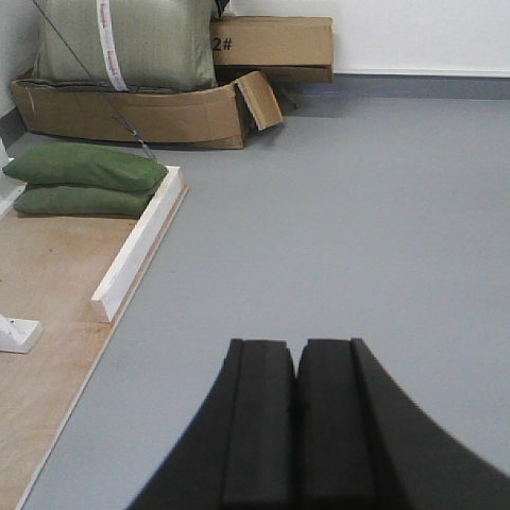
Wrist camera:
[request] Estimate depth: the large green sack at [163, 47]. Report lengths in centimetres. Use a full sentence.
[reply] The large green sack at [163, 47] appears at a camera distance of 185.3 cm.
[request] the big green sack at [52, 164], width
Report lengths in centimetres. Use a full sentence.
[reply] The estimated width of the big green sack at [52, 164] is 14.0 cm.
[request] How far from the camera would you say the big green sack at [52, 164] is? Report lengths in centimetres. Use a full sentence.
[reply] Seen from the camera, the big green sack at [52, 164] lies at a depth of 164.5 cm.
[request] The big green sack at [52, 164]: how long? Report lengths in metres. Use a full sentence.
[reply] Along its longest axis, the big green sack at [52, 164] measures 0.476 m.
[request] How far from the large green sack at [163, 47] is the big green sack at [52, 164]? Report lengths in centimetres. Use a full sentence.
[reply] The segment joining the big green sack at [52, 164] and the large green sack at [163, 47] has a length of 56.6 cm.
